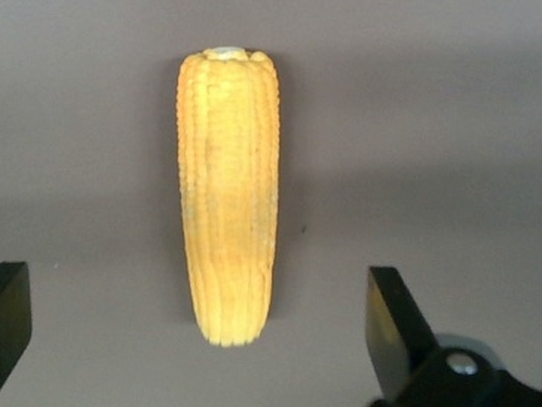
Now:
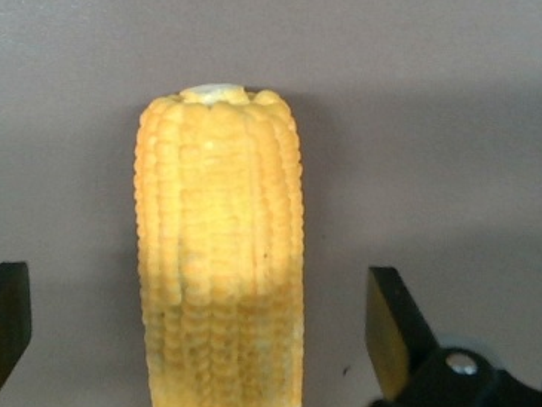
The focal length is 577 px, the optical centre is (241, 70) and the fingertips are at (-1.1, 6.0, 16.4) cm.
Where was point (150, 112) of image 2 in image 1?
[187, 64]
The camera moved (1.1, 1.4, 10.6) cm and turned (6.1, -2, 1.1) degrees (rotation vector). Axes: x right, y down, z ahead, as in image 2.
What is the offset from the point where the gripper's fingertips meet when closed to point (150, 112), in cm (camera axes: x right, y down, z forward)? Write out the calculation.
Same point in image 1: (187, 64)
Lens distortion: small
With the camera's turn undone = (187, 64) rotated by (-6.1, 2, -1.1) degrees = (208, 126)
Parallax in x = 208 − 150 = 58 px
Pixels from centre = 208 − 241 = -33 px
Depth = (focal length × move right − pixels from centre × move ahead) ÷ parallax = (577 × 1.1 − (-33) × 10.6) ÷ 58 = (634.7 − (-349.8)) ÷ 58 = 984.5 ÷ 58 = 17.0 cm
Right of the camera = (x − centre x) × depth ÷ focal length = (150 − 241) × 17.0 ÷ 577 = -2.7 cm
Down from the camera = (y − centre y) × depth ÷ focal length = (112 − 70) × 17.0 ÷ 577 = 1.2 cm
From the fingertips = (right, down, depth) − fingertips = (-2.7, 1.2, 17.0) − (-1.1, 6.0, 16.4) = (-1.6, -4.8, 0.6) cm
Between the fingers? no
